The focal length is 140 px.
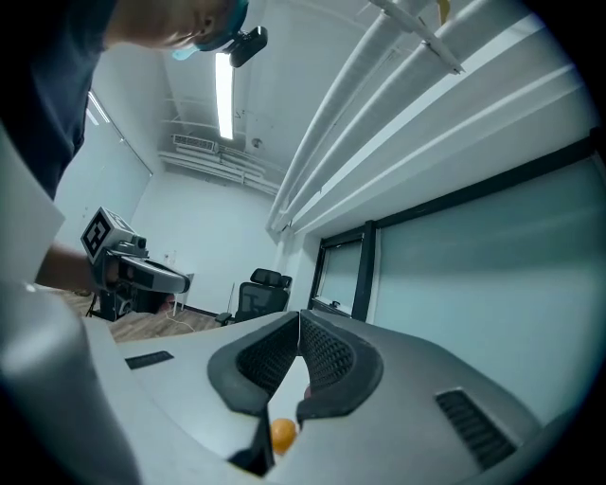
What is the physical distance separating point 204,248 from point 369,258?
2.906 m

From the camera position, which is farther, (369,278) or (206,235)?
(206,235)

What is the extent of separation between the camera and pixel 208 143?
2.048 metres

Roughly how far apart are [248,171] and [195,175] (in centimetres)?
136.0

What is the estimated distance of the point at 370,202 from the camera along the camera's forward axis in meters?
0.982

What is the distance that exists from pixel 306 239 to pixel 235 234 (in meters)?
1.643

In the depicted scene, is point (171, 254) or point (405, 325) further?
point (171, 254)

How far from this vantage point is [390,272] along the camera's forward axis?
100.6cm

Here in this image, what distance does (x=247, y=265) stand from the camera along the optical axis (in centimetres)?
282.8

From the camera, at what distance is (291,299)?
73.46 inches

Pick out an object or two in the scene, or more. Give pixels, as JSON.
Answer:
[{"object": "food", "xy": [282, 433]}]

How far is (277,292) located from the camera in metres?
1.529

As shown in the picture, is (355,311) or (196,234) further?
(196,234)

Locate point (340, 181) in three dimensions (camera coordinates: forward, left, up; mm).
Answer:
(1203, -336, 519)

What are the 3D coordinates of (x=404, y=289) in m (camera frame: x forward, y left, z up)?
(0.847, -0.714, -0.349)

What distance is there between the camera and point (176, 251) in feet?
7.552

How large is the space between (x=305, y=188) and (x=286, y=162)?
1.866 metres

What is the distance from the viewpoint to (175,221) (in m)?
2.373
